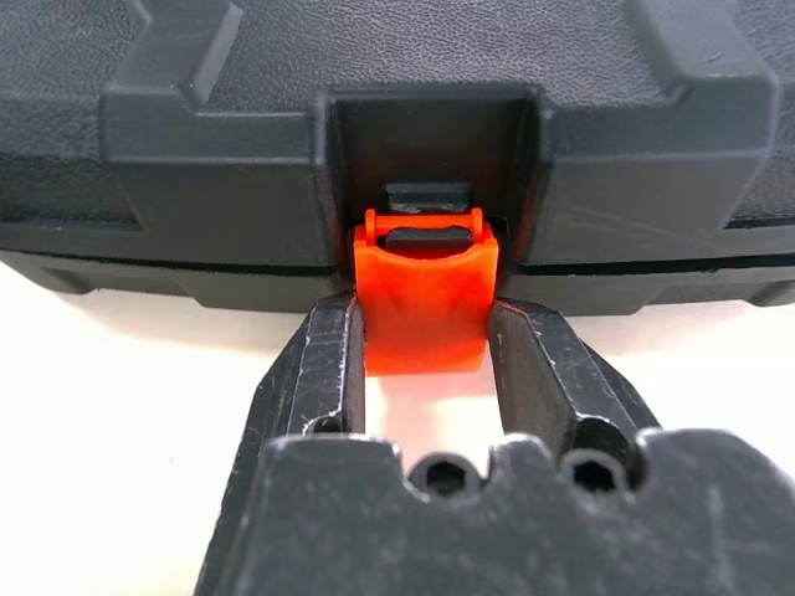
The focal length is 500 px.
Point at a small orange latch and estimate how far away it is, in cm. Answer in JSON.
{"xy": [421, 299], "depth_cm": 9.5}
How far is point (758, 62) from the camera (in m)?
0.074
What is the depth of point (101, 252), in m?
0.098
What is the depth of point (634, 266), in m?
0.097
